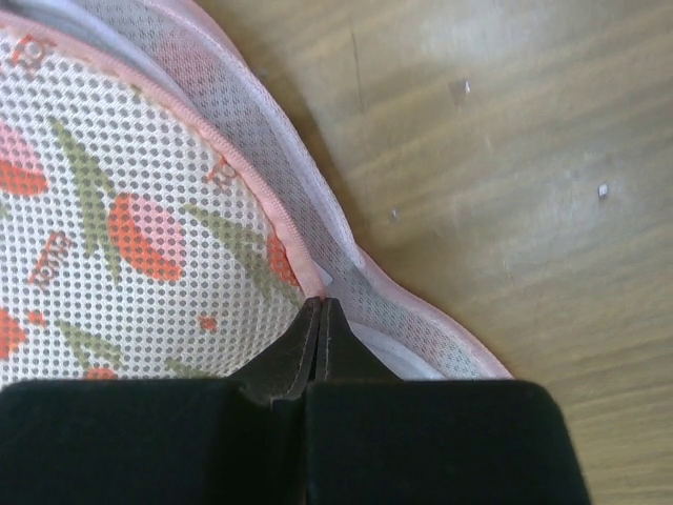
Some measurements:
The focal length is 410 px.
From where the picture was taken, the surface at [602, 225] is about 14.2cm away.
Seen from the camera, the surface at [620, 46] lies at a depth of 12.3cm.
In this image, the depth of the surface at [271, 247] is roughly 15.0cm.
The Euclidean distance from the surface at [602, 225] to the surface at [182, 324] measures 15.9cm.
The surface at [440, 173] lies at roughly 14.5cm from the camera.
